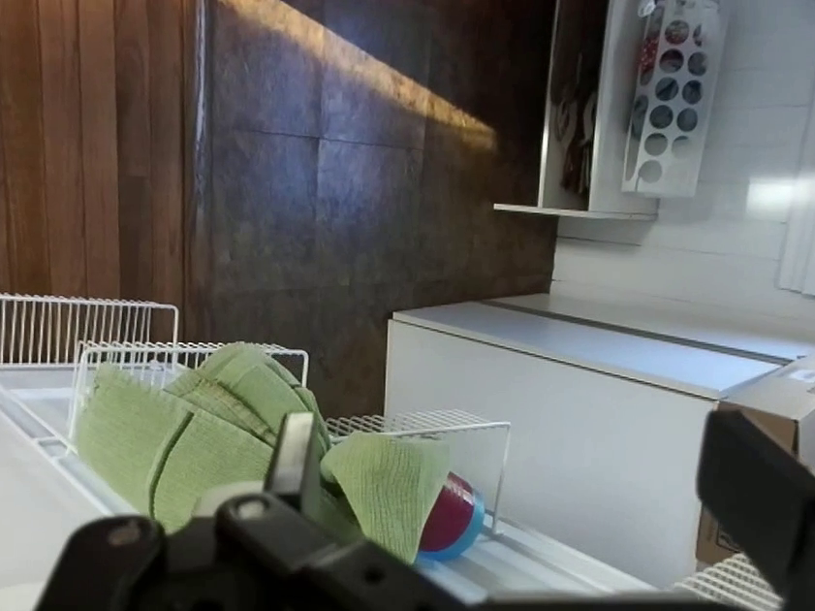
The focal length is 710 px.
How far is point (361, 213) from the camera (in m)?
1.540
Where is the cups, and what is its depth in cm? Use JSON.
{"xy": [453, 513], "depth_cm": 62.2}
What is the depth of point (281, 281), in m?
1.450
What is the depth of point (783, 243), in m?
1.552
